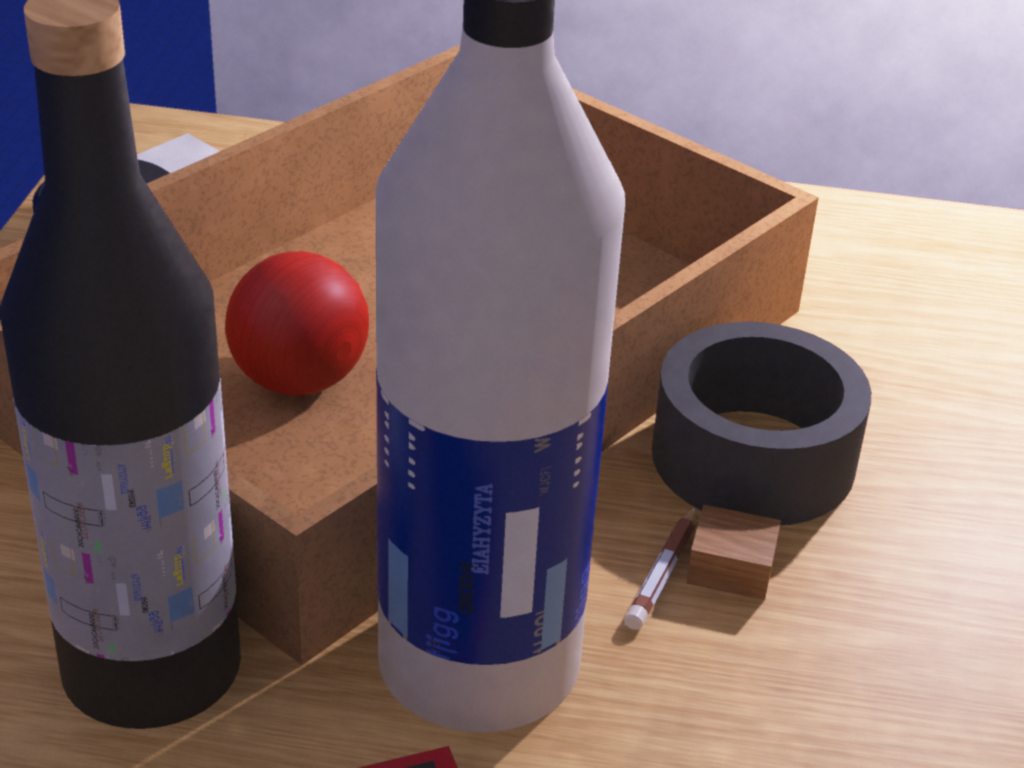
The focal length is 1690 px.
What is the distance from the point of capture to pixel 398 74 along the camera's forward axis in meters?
1.009

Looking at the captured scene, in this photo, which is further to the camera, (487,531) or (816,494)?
(816,494)

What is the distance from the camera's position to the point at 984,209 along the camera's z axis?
41.74 inches

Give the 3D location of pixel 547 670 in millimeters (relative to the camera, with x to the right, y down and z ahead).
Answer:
(15, 117, 694)

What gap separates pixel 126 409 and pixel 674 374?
31.4 centimetres

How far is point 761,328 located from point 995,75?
53.0cm

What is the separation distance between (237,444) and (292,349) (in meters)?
0.056

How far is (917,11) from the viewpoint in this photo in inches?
49.87

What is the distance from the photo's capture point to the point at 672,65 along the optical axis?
1325mm

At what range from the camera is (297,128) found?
3.127 feet

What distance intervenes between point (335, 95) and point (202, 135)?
0.313m

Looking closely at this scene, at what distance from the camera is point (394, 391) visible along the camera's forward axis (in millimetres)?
618

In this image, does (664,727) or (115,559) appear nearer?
(115,559)

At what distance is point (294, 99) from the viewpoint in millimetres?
1399

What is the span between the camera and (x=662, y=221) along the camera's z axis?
0.990 meters

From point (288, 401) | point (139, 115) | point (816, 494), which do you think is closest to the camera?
point (816, 494)

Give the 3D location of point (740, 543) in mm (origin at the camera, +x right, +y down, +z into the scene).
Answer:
(104, 73, 770)
